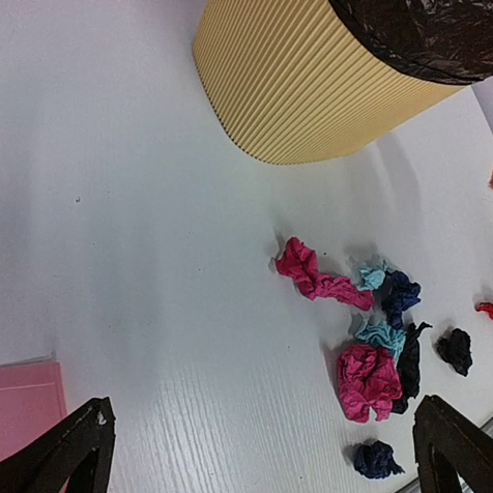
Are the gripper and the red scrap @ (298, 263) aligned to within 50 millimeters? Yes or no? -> no
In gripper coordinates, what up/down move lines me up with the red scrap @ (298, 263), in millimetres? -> down 57 millimeters
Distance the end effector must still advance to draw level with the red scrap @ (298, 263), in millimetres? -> 203 millimeters
